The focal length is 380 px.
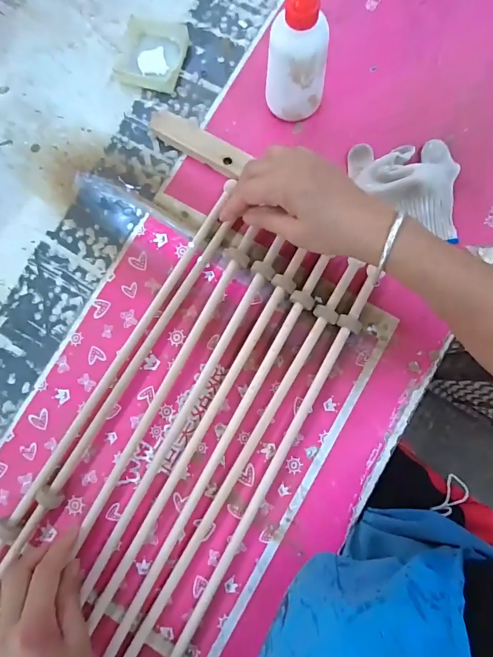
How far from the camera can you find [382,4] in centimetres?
44.4

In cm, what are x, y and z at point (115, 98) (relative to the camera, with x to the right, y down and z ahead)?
(-15.5, -27.2, 44.6)

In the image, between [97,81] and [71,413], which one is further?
[97,81]

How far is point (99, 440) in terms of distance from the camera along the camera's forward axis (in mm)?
393

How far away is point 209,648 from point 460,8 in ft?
2.406

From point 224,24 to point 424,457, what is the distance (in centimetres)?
99.6

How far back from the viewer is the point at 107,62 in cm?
45.0

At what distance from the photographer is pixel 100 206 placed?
0.429 meters

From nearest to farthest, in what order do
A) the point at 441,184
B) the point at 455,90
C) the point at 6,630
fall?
the point at 6,630, the point at 441,184, the point at 455,90

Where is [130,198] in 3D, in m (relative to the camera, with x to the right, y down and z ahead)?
(-0.133, -0.147, 0.428)

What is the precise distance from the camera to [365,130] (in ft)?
1.414

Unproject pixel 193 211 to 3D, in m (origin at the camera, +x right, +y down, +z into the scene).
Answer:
(-0.060, -0.132, 0.424)

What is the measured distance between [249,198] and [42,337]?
0.270 m

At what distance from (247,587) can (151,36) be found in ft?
2.025

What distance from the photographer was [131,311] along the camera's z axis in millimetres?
412

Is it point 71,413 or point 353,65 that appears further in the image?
point 353,65

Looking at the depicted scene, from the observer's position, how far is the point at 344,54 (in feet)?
1.449

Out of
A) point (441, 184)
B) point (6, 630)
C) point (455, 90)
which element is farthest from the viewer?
point (455, 90)

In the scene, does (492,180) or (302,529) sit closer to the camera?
(302,529)

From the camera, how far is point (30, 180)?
43.7 centimetres

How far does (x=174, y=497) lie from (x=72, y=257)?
28.2 centimetres

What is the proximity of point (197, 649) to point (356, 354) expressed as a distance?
0.324 metres

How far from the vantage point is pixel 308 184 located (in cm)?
29.4
